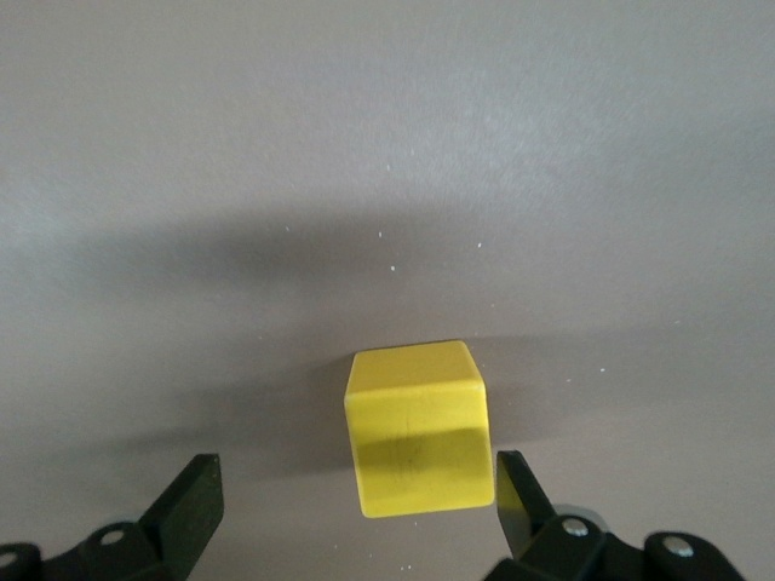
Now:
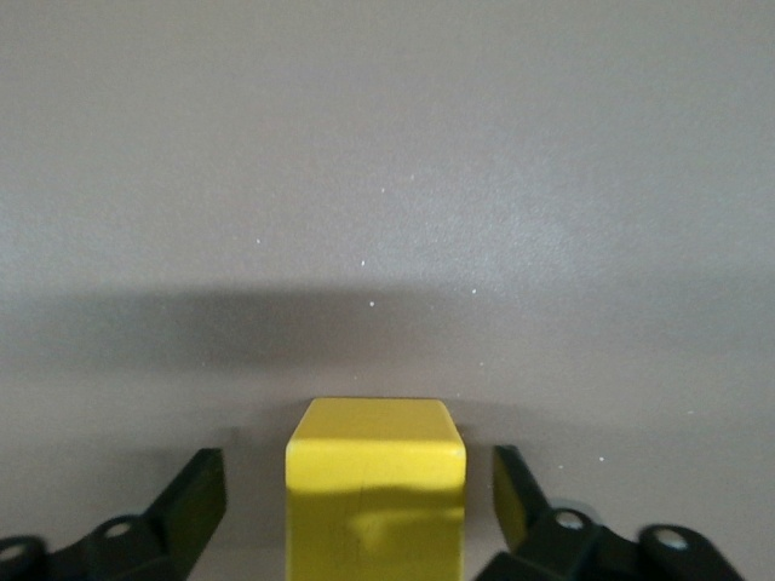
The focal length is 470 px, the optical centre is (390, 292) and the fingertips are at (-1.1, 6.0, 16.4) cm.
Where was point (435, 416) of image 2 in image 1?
[458, 358]
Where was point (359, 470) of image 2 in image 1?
[403, 410]
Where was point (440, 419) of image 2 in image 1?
[462, 359]
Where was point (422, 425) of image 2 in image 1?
[447, 367]
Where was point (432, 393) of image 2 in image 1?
[454, 335]
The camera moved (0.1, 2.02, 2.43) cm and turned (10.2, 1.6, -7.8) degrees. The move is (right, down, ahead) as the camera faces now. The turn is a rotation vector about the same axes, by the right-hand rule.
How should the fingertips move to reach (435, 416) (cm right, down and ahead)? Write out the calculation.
Match in image 1: (458, 358)
Lens distortion: small
Corrected for the turn = (458, 358) rotated by (-10.2, -1.6, 7.8) degrees = (432, 454)
Parallax in y = 454 - 416 = 38 px
Pixels from centre = 454 - 292 = 162 px
Depth = (focal length * move down - pixels from centre * move ahead) / parallax = (470 * 2.02 - 162 * 2.43) / 38 = (949.4 - 393.66) / 38 = 555.74 / 38 = 14.6 cm
Right of the camera = (x - centre x) * depth / focal length = (435 - 390) * 14.6 / 470 = 1.4 cm
Down from the camera = (y - centre y) * depth / focal length = (416 - 292) * 14.6 / 470 = 3.9 cm
Offset = (right, down, depth) - fingertips = (1.4, 3.9, 14.6) - (-1.1, 6.0, 16.4) = (2.5, -2.1, -1.8) cm
Would the fingertips close on that exact spot? no
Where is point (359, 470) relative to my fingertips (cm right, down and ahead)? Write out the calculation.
Match in image 1: (403, 410)
Lens distortion: small
Corrected for the turn = (403, 410) rotated by (-10.2, -1.6, 7.8) degrees = (367, 504)
Parallax in y = 504 - 470 = 34 px
Pixels from centre = 504 - 292 = 212 px
Depth = (focal length * move down - pixels from centre * move ahead) / parallax = (470 * 2.02 - 212 * 2.43) / 34 = (949.4 - 515.16) / 34 = 434.24 / 34 = 12.8 cm
Right of the camera = (x - centre x) * depth / focal length = (359 - 390) * 12.8 / 470 = -0.8 cm
Down from the camera = (y - centre y) * depth / focal length = (470 - 292) * 12.8 / 470 = 4.8 cm
Offset = (right, down, depth) - fingertips = (-0.8, 4.8, 12.8) - (-1.1, 6.0, 16.4) = (0.3, -1.2, -3.6) cm
Would the fingertips close on that exact spot? maybe
